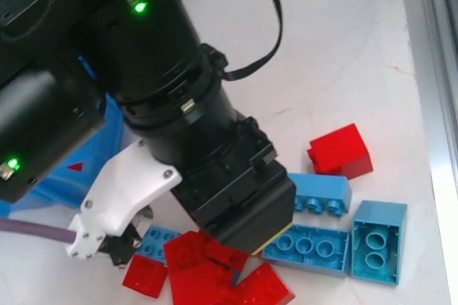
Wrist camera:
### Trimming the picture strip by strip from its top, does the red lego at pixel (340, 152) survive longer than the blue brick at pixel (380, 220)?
no

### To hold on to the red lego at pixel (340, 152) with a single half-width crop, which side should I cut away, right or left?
left

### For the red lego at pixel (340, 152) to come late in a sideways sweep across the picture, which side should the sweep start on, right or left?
left

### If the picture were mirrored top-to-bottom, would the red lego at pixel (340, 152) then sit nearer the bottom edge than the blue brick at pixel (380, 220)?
yes

